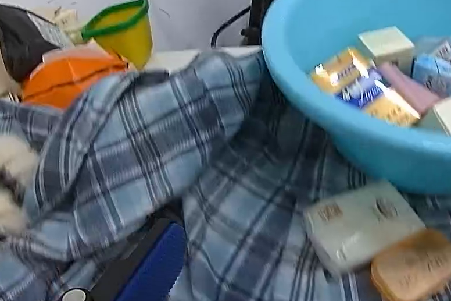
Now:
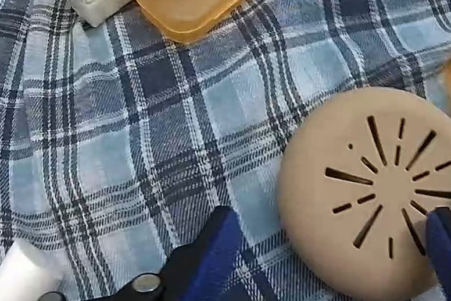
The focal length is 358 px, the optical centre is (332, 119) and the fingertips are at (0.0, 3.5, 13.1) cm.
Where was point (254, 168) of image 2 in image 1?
out of view
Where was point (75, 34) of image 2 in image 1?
[318, 277]
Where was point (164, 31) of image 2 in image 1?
[385, 298]
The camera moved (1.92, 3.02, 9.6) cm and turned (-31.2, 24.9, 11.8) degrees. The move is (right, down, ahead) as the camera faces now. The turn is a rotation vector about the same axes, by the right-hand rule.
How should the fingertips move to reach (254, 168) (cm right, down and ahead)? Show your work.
Match in image 1: out of view, so can't triangulate
Depth by eye ≈ 13.2 cm
Right of the camera = (x − centre x) × depth ÷ focal length = (254 − 332) × 13.2 ÷ 358 = -2.9 cm
Down from the camera = (y − centre y) × depth ÷ focal length = (168 − 119) × 13.2 ÷ 358 = 1.8 cm
Offset = (right, down, depth) − fingertips = (-2.9, 1.8, 13.2) − (0.0, 3.5, 13.1) = (-2.9, -1.7, 0.1) cm
Would closing now pinch that exact spot? maybe
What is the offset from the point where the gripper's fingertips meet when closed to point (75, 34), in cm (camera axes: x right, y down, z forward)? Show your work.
Match in image 1: (318, 277)
Lens distortion: too large to triangulate
Depth by eye ≈ 13.5 cm
Right of the camera ≈ -12.2 cm
Down from the camera ≈ -4.1 cm
Offset = (right, down, depth) − fingertips = (-12.2, -4.1, 13.5) − (0.0, 3.5, 13.1) = (-12.2, -7.6, 0.4) cm
Would closing now pinch that exact spot? no
